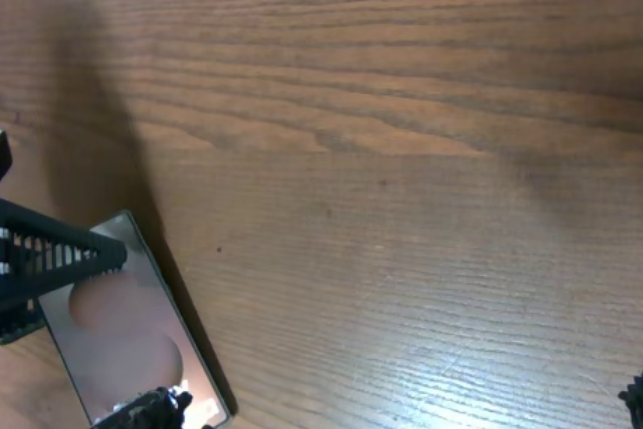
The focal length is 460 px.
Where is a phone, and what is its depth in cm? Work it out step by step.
Position in the image: (122, 338)
Edges: (67, 370), (179, 315)
Size in the image = √((179 − 67)² + (370 − 315)²) = 125 px
Actual size ≈ 8.1 cm
Distance from the camera = focal length × actual size ÷ size in the image = 460 × 8.1 ÷ 125 = 29.8 cm
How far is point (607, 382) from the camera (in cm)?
20.9
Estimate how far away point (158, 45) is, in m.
0.33
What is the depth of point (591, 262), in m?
0.21
